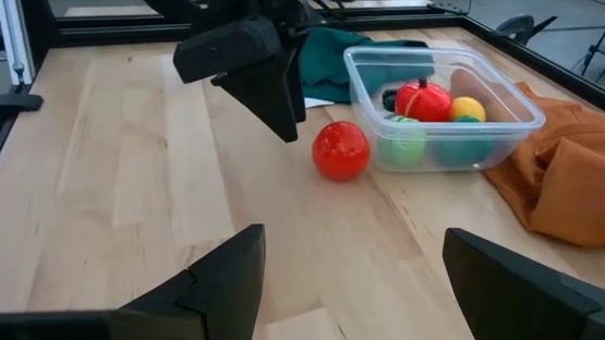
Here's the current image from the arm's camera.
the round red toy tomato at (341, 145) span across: 52mm
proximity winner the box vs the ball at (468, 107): The box
